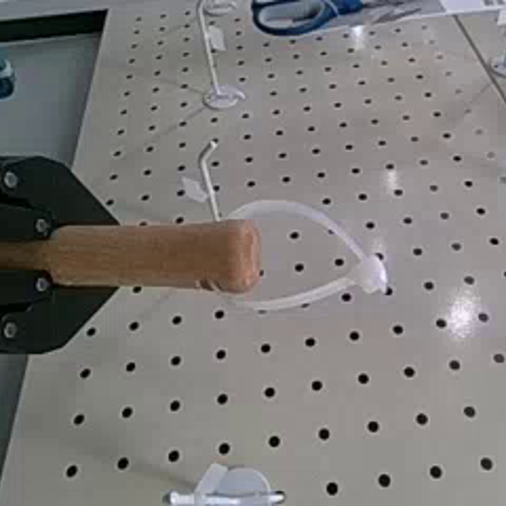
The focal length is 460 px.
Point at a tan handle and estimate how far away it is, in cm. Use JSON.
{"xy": [203, 256], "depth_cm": 10.4}
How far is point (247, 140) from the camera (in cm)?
40.5
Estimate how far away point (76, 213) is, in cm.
12.1
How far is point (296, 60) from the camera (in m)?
0.47
